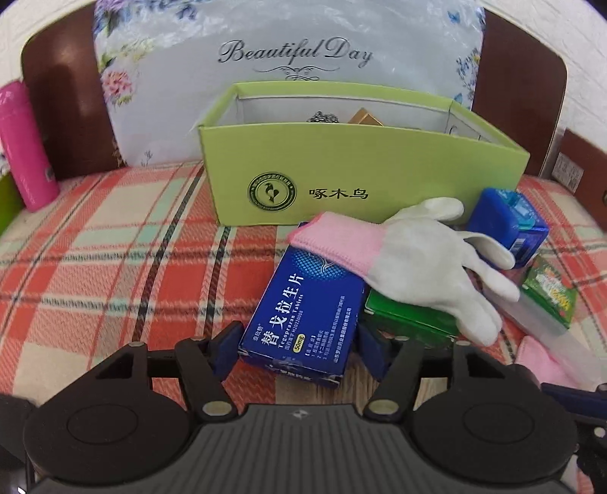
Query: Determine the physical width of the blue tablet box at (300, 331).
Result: 5.3 cm.
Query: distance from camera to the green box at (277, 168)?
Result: 18.6 cm.
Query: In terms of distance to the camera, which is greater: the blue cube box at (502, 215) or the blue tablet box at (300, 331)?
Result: The blue cube box.
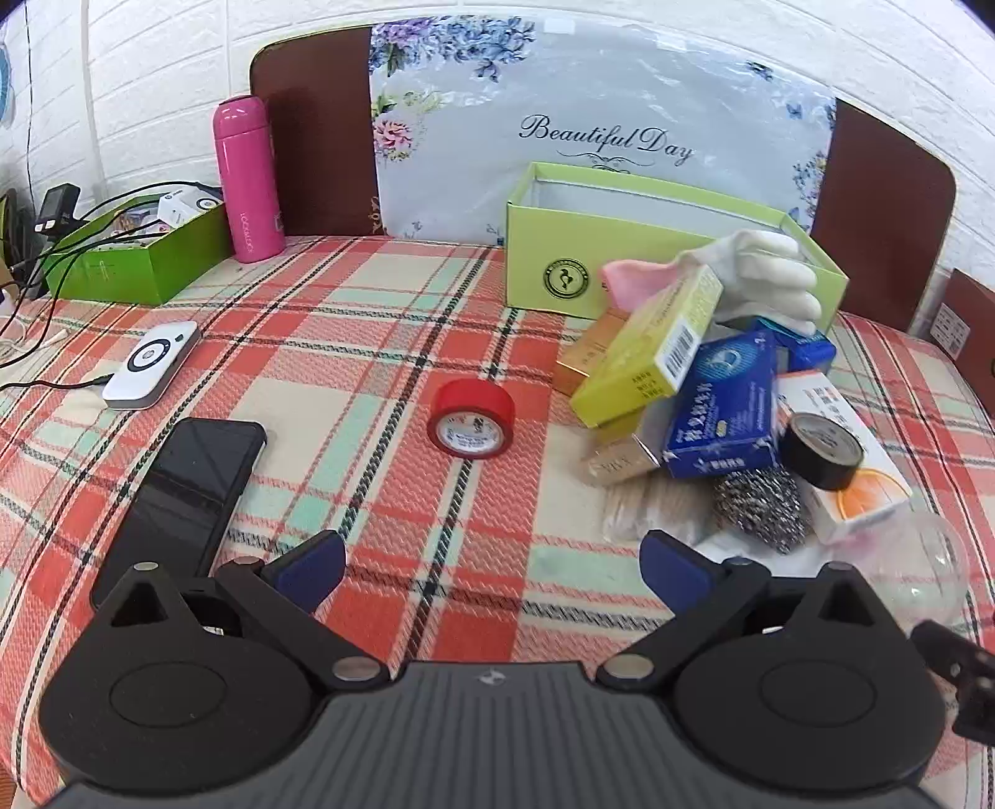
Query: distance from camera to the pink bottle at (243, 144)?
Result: 36.6 cm.
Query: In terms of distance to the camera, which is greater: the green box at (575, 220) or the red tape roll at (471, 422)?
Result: The green box.
